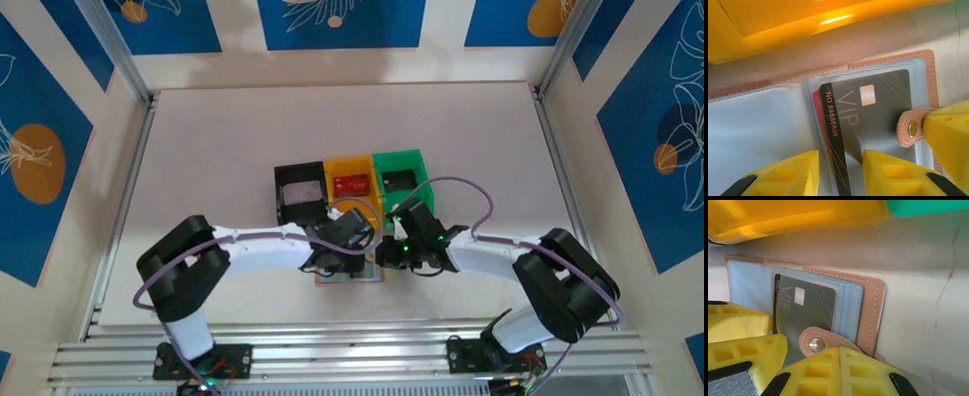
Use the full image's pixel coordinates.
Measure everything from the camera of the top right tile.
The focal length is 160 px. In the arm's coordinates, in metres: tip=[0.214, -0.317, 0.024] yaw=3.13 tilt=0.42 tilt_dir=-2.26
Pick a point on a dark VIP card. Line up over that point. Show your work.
Dark VIP card: pixel (879, 110)
Where the gripper would land: (840, 156)
Offset right in the picture ~ 0.025 m
Offset up in the picture ~ 0.025 m
Picture right, in the arm's axes = (cos(yaw), sin(yaw)) = (cos(3.13), sin(3.13)) = (-1.000, 0.012)
Picture up, in the arm's axes = (-sin(yaw), cos(yaw)) = (-0.012, -1.000)
Move = offset right * picture right + offset up * picture up = 0.025 * (-1.000, 0.012) + 0.025 * (-0.012, -1.000) = (-0.025, -0.025) m
New position = tip + move = (0.214, -0.317) + (-0.025, -0.025) = (0.189, -0.342) m
Length of the move = sqrt((-0.025)**2 + (-0.025)**2) = 0.035 m
Already lined up (within 0.02 m)? 0.035 >= 0.02, so no
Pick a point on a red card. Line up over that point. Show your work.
Red card: pixel (816, 102)
Where the gripper would land: (840, 156)
Offset right in the picture ~ -0.013 m
Offset up in the picture ~ 0.033 m
Picture right, in the arm's axes = (cos(yaw), sin(yaw)) = (cos(3.13), sin(3.13)) = (-1.000, 0.012)
Picture up, in the arm's axes = (-sin(yaw), cos(yaw)) = (-0.012, -1.000)
Move = offset right * picture right + offset up * picture up = -0.013 * (-1.000, 0.012) + 0.033 * (-0.012, -1.000) = (0.013, -0.033) m
New position = tip + move = (0.214, -0.317) + (0.013, -0.033) = (0.227, -0.350) m
Length of the move = sqrt(0.013**2 + (-0.033)**2) = 0.035 m
Already lined up (within 0.02 m)? 0.035 >= 0.02, so no
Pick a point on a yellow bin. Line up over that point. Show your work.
Yellow bin: pixel (790, 24)
Where the gripper would land: (840, 156)
Offset right in the picture ~ -0.024 m
Offset up in the picture ~ 0.064 m
Picture right, in the arm's axes = (cos(yaw), sin(yaw)) = (cos(3.13), sin(3.13)) = (-1.000, 0.012)
Picture up, in the arm's axes = (-sin(yaw), cos(yaw)) = (-0.012, -1.000)
Move = offset right * picture right + offset up * picture up = -0.024 * (-1.000, 0.012) + 0.064 * (-0.012, -1.000) = (0.023, -0.064) m
New position = tip + move = (0.214, -0.317) + (0.023, -0.064) = (0.237, -0.381) m
Length of the move = sqrt(0.023**2 + (-0.064)**2) = 0.068 m
Already lined up (within 0.02 m)? 0.068 >= 0.02, so no
